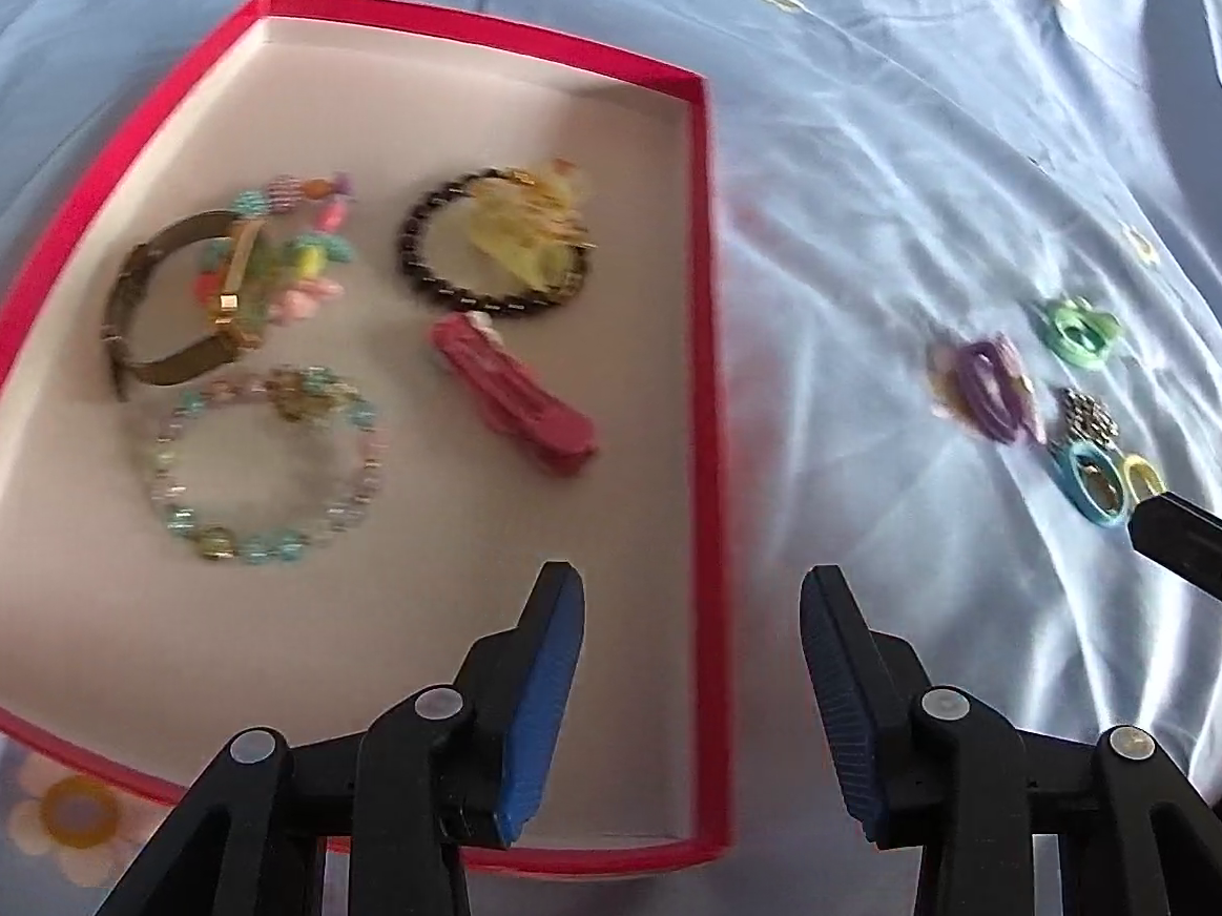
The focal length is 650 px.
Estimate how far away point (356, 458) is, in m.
0.151
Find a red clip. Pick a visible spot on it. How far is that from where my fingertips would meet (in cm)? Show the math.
Where the fingertips would meet: pixel (690, 586), depth ~ 13.1 cm
Red clip: pixel (554, 431), depth ~ 16.3 cm
Forward = object depth - fingertip depth = 16.3 - 13.1 = 3.2 cm
Right of the fingertips ~ -3.5 cm
Down from the fingertips ~ -3.1 cm
Distance = sqrt(forward**2 + right**2 + down**2) = sqrt(3.2**2 + (-3.5)**2 + (-3.1)**2) = 5.7 cm
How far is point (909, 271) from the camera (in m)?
0.271
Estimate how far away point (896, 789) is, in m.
0.067
